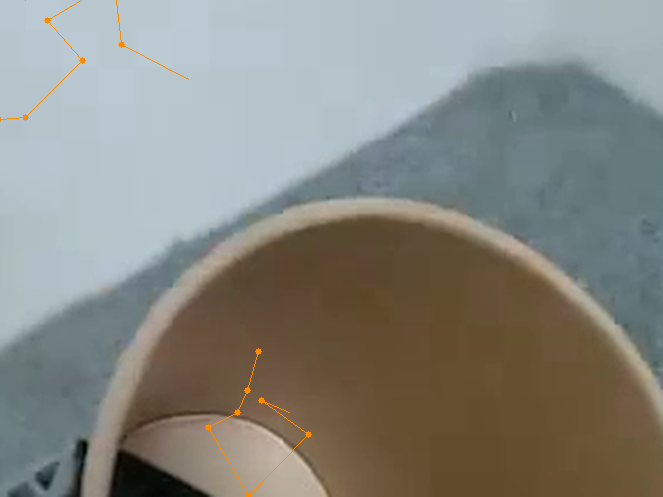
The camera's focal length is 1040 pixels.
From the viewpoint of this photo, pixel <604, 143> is 21.7 in away.
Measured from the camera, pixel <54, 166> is 20.2 in away.
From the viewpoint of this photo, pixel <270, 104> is 23.3 in away.
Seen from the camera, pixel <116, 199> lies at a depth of 20.9 in.
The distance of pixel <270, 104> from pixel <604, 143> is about 6.8 in.
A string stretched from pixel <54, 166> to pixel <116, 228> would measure 1.8 in.
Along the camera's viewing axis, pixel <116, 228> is 20.9 in out.
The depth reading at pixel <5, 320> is 20.3 in.
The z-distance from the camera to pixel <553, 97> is 22.6 in.
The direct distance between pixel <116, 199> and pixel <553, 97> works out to 9.1 in.
